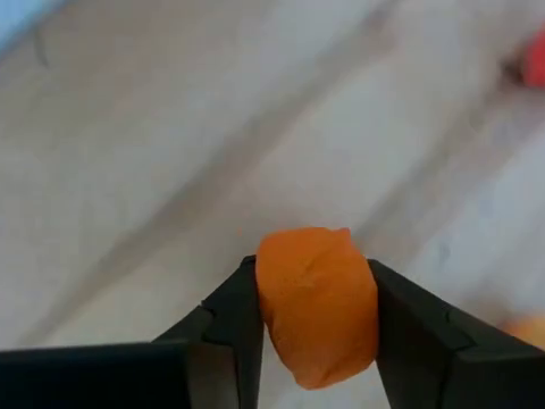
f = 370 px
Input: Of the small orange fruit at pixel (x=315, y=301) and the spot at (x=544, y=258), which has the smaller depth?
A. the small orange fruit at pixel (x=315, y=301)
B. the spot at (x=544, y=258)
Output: A.
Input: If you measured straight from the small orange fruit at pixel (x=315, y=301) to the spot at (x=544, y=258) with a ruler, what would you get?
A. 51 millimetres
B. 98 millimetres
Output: B.
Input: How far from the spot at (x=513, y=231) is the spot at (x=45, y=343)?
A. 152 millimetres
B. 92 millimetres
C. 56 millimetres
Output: A.
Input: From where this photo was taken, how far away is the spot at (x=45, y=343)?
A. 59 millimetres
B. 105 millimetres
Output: B.
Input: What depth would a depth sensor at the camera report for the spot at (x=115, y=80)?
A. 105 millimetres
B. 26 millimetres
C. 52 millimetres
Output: A.
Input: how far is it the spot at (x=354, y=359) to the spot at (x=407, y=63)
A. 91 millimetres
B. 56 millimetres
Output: A.
